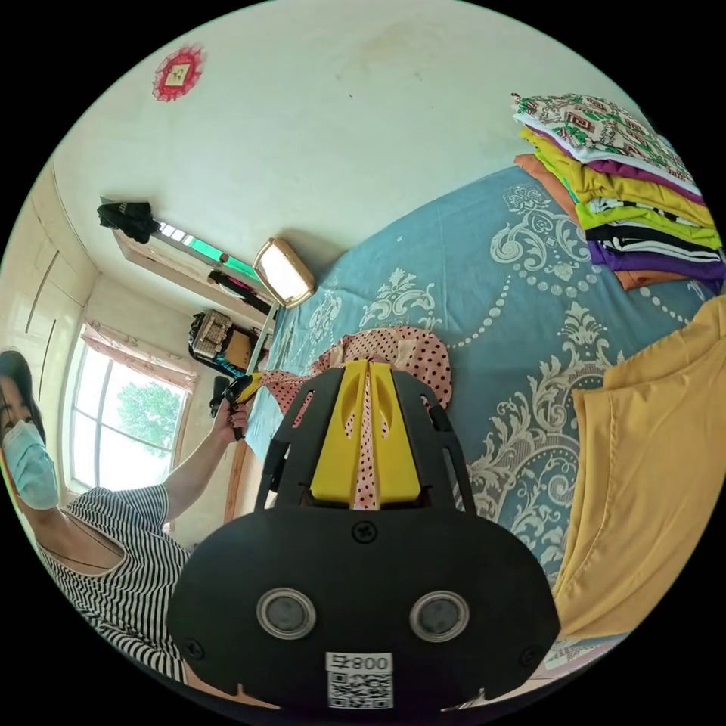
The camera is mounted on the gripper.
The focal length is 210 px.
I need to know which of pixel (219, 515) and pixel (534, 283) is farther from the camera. Pixel (219, 515).
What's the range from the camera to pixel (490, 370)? 12.8 in.
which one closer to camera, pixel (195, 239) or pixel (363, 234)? Pixel (363, 234).
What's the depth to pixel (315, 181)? 24.9 in.
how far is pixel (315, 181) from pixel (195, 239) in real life 43.1 in.
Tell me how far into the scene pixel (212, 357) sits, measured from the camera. 92.0 in.
